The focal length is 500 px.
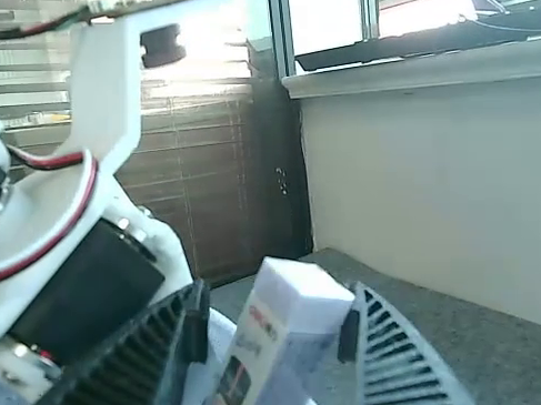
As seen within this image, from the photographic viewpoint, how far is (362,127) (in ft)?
2.114

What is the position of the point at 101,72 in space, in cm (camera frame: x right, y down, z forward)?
(-4.6, -3.5, 13.4)

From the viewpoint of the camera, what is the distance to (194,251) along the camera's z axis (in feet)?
2.408

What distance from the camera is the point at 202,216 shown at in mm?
736

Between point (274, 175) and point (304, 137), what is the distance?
0.248 feet

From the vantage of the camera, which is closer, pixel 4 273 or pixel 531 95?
pixel 4 273

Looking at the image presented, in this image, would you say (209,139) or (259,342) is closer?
(259,342)

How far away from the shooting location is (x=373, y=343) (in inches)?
4.09

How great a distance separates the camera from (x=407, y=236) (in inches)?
24.69

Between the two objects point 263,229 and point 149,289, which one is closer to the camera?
point 149,289

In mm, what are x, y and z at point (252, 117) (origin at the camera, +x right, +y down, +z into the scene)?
(-27, -129, 755)

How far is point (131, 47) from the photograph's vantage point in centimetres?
12.8

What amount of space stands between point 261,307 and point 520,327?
458mm

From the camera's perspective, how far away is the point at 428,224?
59.4cm

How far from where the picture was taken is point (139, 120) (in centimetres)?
12.9

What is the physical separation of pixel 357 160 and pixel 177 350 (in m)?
0.587

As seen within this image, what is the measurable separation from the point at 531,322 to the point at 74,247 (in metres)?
0.502

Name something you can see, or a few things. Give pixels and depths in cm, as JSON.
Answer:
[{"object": "eraser", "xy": [271, 368], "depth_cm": 11.2}]
